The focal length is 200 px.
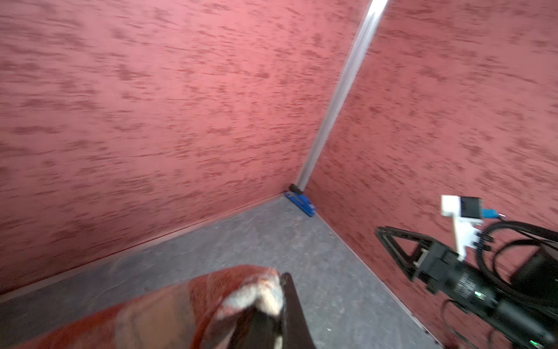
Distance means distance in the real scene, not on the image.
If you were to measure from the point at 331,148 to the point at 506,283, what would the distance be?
1.991ft

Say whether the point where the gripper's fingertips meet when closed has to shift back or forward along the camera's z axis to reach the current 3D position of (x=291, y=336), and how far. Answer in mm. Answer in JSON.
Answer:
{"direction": "back", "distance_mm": 33}

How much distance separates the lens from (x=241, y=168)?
644 mm

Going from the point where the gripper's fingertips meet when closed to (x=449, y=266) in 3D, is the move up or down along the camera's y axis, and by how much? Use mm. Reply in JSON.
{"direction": "down", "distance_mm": 70}

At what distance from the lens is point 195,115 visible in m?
0.44

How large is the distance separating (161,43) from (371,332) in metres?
0.81

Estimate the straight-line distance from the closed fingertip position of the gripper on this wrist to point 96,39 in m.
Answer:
0.39

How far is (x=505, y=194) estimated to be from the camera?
0.47 meters

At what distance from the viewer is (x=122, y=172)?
1.359ft

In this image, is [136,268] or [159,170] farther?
[136,268]

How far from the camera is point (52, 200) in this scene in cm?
36.7

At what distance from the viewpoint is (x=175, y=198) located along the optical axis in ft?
1.79

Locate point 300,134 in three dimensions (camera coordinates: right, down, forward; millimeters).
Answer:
(90, -138, 749)

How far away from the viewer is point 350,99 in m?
0.72

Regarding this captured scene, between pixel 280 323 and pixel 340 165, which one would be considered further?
pixel 340 165

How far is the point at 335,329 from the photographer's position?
21.02 inches

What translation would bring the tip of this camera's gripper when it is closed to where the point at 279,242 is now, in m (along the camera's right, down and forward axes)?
(0.009, 0.179, 0.598)

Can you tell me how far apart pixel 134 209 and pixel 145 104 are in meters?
0.26

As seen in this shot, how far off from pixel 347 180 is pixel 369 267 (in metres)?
0.33

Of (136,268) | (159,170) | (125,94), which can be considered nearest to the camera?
(125,94)

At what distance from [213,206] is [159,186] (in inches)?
8.29

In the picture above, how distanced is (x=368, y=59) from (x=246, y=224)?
0.67m

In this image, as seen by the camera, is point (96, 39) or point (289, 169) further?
point (289, 169)

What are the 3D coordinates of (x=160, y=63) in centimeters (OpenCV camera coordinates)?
(-20.5, -18.0, 34.5)

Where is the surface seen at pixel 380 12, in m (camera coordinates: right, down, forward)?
(0.314, -0.455, 0.592)

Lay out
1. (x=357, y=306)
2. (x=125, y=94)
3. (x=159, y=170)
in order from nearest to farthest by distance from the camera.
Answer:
(x=125, y=94) → (x=159, y=170) → (x=357, y=306)

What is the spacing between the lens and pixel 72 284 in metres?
0.44
